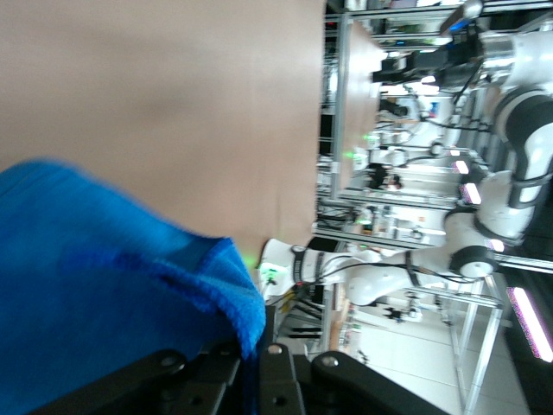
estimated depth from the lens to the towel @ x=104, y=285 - 18.1 cm.
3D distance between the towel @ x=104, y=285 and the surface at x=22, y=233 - 5.9 cm.
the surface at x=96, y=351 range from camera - 16.4 cm.
